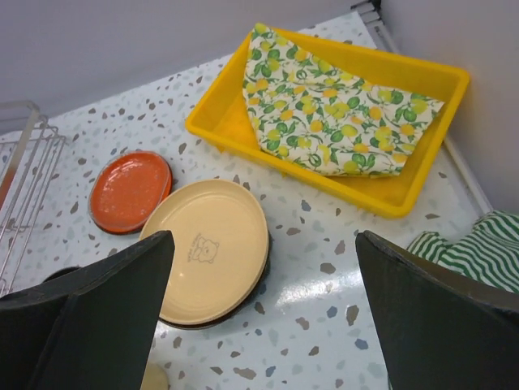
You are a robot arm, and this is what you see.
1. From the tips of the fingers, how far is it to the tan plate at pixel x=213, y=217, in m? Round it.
Roughly 0.32 metres.
